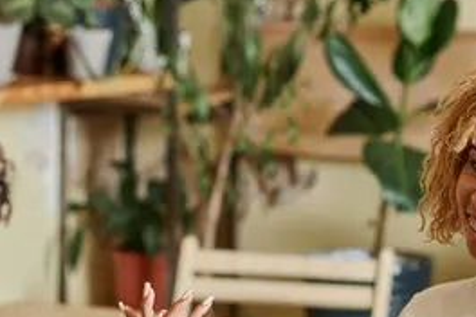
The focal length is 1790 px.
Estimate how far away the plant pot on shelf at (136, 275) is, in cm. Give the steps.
Edges: (137, 252), (137, 308)
Real size ≈ 15.0 cm
Size in the image = 308 − 252 = 56 px
Depth = focal length × real size / size in the image = 1790 × 15.0 / 56 = 479.5 cm
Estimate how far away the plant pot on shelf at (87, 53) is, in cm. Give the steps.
Edges: (82, 26), (82, 80)
Real size ≈ 13.3 cm
Size in the image = 80 − 26 = 54 px
Depth = focal length × real size / size in the image = 1790 × 13.3 / 54 = 440.9 cm
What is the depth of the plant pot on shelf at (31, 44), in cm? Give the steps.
Edges: (37, 19), (32, 75)
Real size ≈ 14.1 cm
Size in the image = √((37 − 32)² + (75 − 19)²) = 56 px
Depth = focal length × real size / size in the image = 1790 × 14.1 / 56 = 450.7 cm
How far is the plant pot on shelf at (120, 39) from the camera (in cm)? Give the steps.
Edges: (101, 6), (115, 72)
Real size ≈ 17.1 cm
Size in the image = √((115 − 101)² + (72 − 6)²) = 67 px
Depth = focal length × real size / size in the image = 1790 × 17.1 / 67 = 456.9 cm
